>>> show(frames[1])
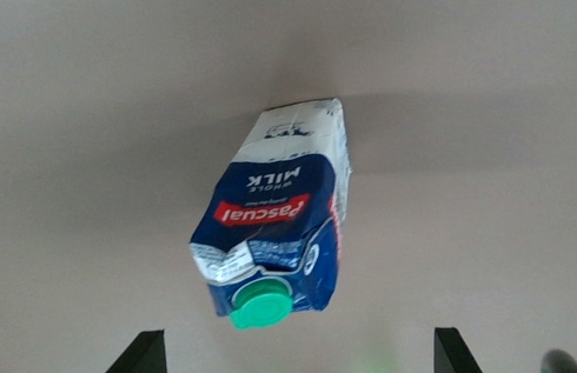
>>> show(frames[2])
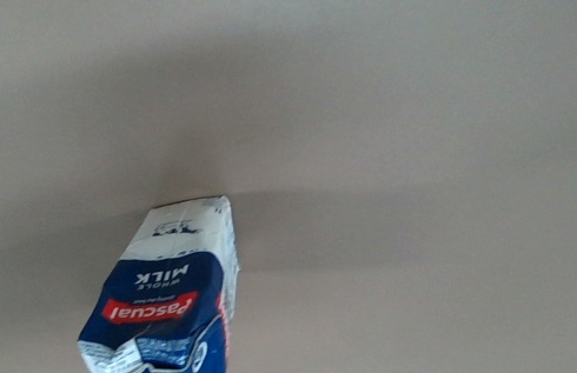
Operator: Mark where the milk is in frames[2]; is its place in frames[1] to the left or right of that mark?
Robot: right
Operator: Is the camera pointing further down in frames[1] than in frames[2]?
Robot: yes
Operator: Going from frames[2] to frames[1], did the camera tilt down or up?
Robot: down
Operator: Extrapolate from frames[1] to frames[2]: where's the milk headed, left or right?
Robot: left
